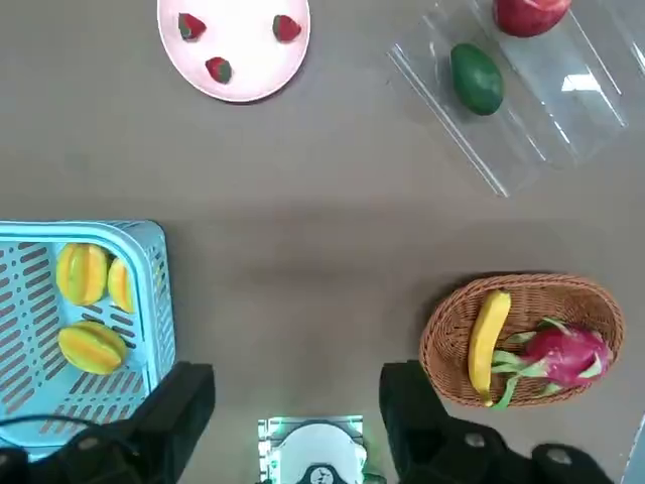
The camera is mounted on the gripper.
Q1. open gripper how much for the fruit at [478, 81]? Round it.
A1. 6 centimetres

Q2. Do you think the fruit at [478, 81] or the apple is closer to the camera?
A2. The apple

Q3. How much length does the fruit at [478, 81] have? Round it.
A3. 9 centimetres

